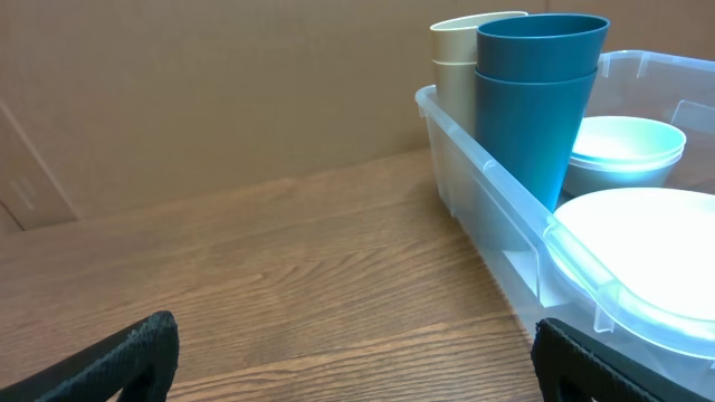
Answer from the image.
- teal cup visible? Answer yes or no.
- yes
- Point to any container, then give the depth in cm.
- [491, 195], 24.7cm
